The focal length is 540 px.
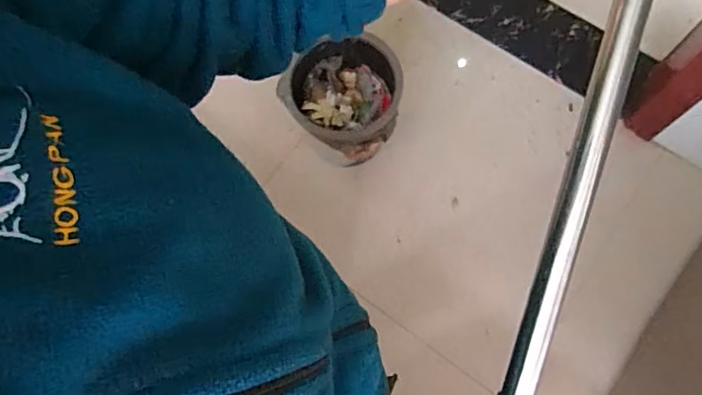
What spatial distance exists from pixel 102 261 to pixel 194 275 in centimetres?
3.5

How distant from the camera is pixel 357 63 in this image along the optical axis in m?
1.30

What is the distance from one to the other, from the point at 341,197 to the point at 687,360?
889 millimetres

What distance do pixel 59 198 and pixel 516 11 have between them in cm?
159.9

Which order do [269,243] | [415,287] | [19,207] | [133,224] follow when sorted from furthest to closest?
1. [415,287]
2. [269,243]
3. [133,224]
4. [19,207]

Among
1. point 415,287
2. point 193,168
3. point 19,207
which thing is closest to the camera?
point 19,207

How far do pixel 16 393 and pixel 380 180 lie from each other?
1.29m

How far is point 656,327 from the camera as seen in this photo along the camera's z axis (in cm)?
129.8

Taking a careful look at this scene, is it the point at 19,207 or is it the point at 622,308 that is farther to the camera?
the point at 622,308

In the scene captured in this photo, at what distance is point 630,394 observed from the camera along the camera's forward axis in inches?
47.88

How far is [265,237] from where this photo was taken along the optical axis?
26.1 centimetres

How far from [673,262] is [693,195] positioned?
0.586 ft

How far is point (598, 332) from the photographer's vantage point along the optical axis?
1.26 metres

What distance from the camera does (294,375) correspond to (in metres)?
0.23

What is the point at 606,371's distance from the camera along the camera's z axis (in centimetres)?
122.6

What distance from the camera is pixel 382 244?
140.4 cm

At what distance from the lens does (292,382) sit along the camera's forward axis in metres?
0.22

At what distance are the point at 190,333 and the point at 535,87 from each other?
1.46 meters

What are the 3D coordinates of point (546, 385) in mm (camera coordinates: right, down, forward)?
(435, 417, 1208)

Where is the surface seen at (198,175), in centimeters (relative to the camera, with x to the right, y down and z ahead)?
(-6.6, -0.9, 23.4)

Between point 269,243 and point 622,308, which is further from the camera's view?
point 622,308

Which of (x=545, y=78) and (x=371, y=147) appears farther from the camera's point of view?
(x=545, y=78)

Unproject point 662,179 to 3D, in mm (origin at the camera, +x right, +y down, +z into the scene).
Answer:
(801, -47, 1398)
